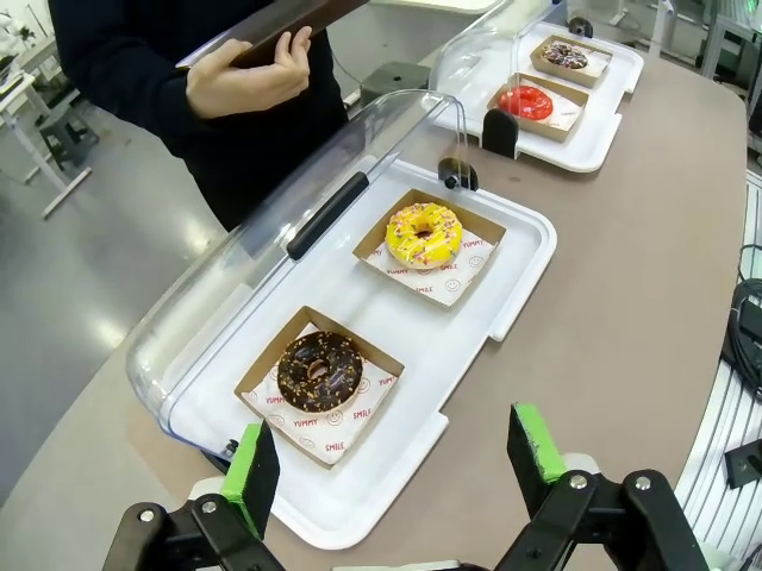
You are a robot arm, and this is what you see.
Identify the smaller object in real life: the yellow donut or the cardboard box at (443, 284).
The yellow donut.
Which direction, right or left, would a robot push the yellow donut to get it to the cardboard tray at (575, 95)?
Right.
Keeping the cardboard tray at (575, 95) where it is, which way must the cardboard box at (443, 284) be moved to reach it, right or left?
Right.
